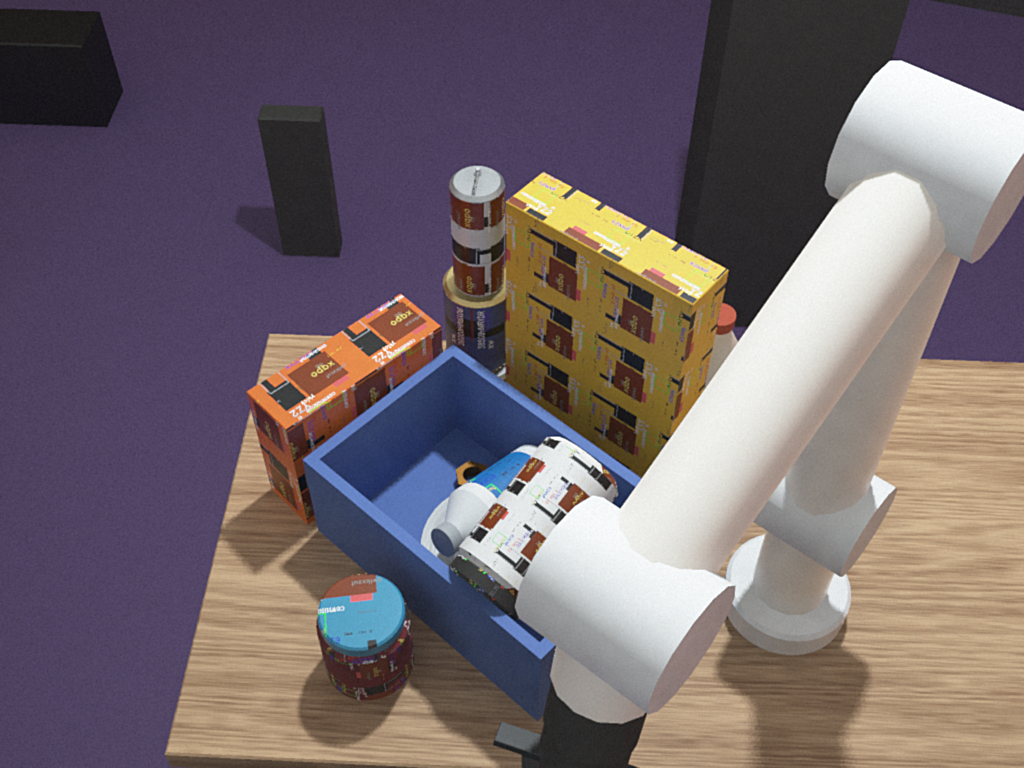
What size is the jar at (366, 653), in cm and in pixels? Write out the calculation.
Actual span ≈ 11.6 cm
Opposite edges: (356, 574), (372, 699)
Apparent span = sqrt((372 - 356)^2 + (699 - 574)^2) = 126 px
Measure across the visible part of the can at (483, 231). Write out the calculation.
Actual span ≈ 5.2 cm
Opposite edges: (451, 231), (504, 231)
Apparent span = 504 - 451 = 53 px
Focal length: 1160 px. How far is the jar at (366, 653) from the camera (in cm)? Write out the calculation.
Distance from the camera = focal length * actual span / apparent span = 1160 * 11.6 / 126 = 106.8 cm
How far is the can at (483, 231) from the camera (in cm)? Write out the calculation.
Distance from the camera = focal length * actual span / apparent span = 1160 * 5.2 / 53 = 113.8 cm
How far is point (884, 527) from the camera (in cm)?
119.0
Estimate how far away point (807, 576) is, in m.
1.032
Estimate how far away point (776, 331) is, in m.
0.679
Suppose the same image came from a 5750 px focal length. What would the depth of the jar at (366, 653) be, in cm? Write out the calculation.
Distance from the camera = focal length * actual span / apparent span = 5750 * 11.6 / 126 = 529.4 cm
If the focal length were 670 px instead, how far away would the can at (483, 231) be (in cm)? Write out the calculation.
Distance from the camera = focal length * actual span / apparent span = 670 * 5.2 / 53 = 65.7 cm
